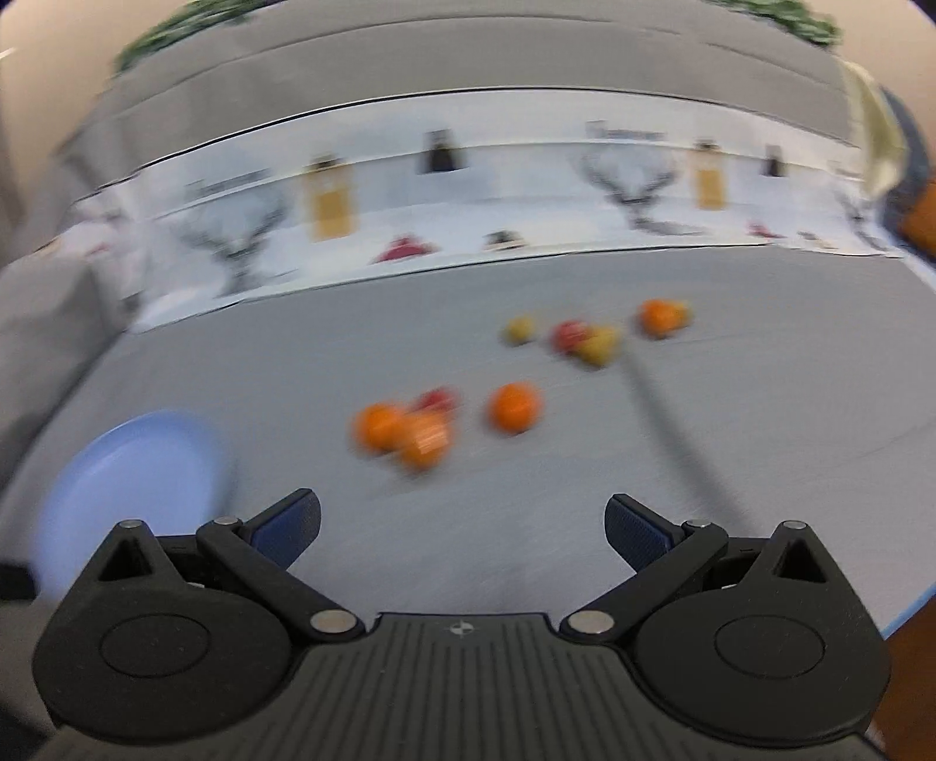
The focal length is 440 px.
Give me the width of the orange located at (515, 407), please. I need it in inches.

1.8 in

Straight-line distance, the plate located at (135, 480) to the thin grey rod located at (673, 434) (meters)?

0.456 m

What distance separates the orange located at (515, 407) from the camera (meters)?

0.335 m

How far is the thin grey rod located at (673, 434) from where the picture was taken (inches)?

12.9 in

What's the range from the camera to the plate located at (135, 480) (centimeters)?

29.3 cm

